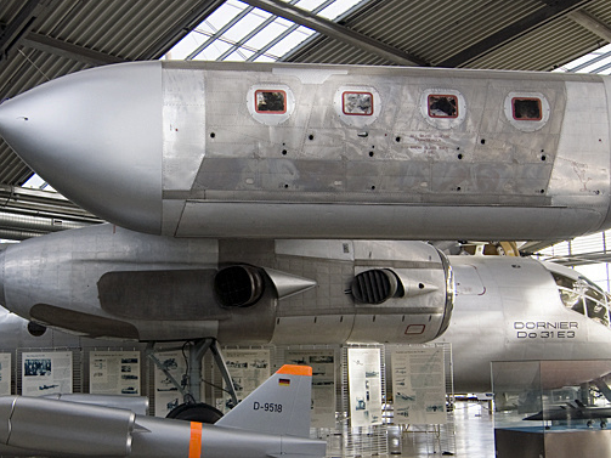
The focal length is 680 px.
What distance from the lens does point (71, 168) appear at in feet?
23.2

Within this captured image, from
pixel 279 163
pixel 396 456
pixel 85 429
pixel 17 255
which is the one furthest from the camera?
pixel 396 456

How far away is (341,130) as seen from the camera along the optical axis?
7859 mm

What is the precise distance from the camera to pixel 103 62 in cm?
1754

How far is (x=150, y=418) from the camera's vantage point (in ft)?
22.5

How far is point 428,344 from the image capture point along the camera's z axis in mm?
12849

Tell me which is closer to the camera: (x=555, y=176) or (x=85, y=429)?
(x=85, y=429)

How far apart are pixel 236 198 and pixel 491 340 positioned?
7737 millimetres

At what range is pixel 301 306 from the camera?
1055 centimetres

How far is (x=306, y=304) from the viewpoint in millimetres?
10566

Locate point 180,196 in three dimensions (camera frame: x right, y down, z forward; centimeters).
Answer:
(-137, -35, 735)

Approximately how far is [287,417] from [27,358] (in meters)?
6.80

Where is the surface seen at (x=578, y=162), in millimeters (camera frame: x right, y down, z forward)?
(3044, -721, 8453)

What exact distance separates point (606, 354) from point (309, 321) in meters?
6.84

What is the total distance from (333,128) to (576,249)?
41272mm

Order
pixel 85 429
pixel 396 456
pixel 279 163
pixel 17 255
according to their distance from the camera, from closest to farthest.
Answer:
pixel 85 429 → pixel 279 163 → pixel 17 255 → pixel 396 456

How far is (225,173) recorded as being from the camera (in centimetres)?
745

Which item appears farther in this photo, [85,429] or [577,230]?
[577,230]

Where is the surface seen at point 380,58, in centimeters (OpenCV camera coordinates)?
(187, -442, 1904)

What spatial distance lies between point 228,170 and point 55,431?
129 inches

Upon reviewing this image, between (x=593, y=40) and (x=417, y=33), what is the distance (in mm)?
5111

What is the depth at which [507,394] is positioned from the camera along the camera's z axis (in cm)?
1067

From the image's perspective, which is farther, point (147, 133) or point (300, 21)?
point (300, 21)
